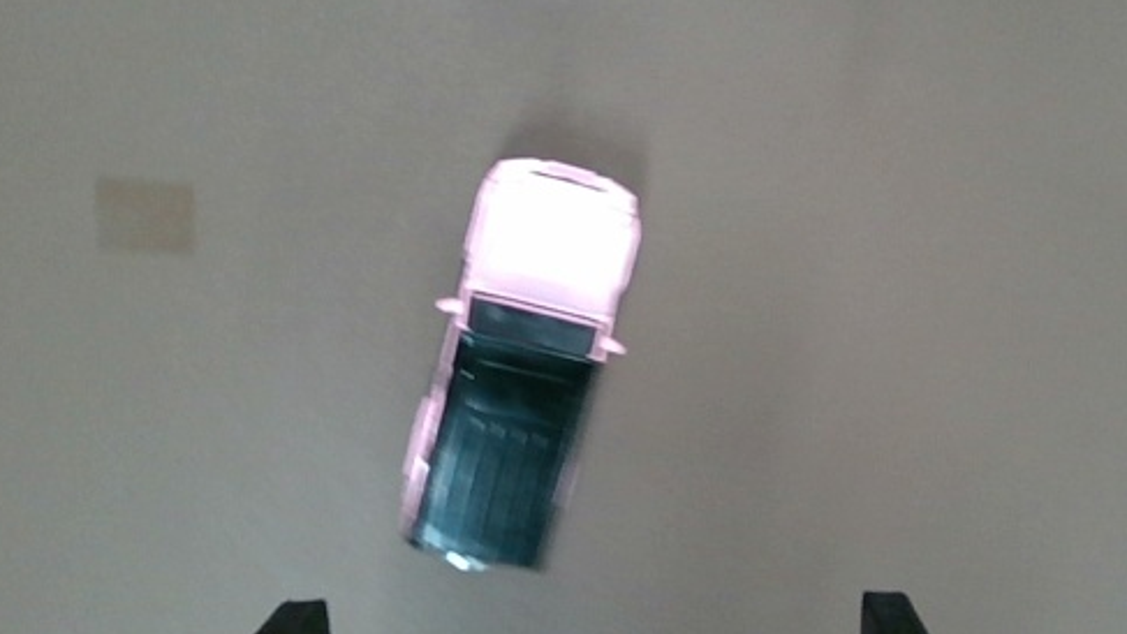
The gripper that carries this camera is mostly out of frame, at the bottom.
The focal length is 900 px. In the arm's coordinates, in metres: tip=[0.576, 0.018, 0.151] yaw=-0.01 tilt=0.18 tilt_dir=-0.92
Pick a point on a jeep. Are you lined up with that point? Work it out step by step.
Jeep: pixel (519, 373)
Where the gripper would land: (580, 397)
Error right in the picture: about -0.018 m
Error up in the picture: about 0.009 m
Picture right, in the arm's axes = (cos(yaw), sin(yaw)) = (cos(-0.01), sin(-0.01)) = (1.000, -0.010)
Picture up, in the arm's axes = (-sin(yaw), cos(yaw)) = (0.010, 1.000)
Move = error right * picture right + error up * picture up = -0.018 * (1.000, -0.010) + 0.009 * (0.010, 1.000) = (-0.018, 0.009) m
Goal = tip + move = (0.576, 0.018) + (-0.018, 0.009) = (0.558, 0.027) m
Length of the move = sqrt((-0.018)^2 + 0.009^2) = 0.02012 m
Lined up (within 0.02 m)? 0.02012 >= 0.02, so no
